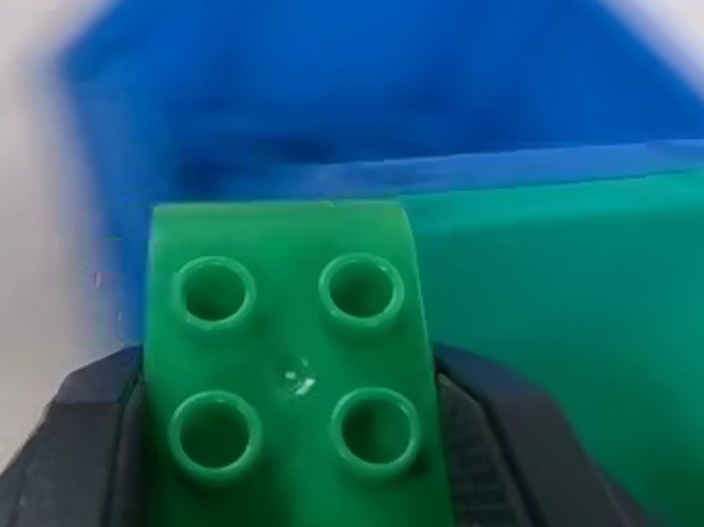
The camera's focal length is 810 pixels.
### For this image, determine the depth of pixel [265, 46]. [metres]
It's about 0.278 metres away.

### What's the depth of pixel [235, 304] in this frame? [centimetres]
8.9 centimetres from the camera.

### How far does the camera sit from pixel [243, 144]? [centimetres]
About 29.4 centimetres from the camera.

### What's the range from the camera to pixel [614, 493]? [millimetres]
Somewhere near 67 millimetres.

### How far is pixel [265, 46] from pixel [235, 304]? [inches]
Estimated: 8.1 inches.

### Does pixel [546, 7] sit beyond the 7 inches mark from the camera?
yes

